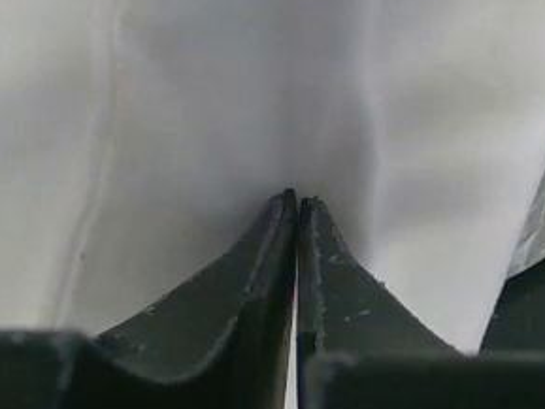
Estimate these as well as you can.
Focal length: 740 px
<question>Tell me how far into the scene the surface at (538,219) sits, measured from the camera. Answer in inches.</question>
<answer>7.3 inches</answer>
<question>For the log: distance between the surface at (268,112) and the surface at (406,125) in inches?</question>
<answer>1.3 inches</answer>
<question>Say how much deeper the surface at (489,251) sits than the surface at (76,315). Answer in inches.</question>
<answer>1.4 inches</answer>
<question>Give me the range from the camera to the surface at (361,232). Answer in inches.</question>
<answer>6.5 inches</answer>
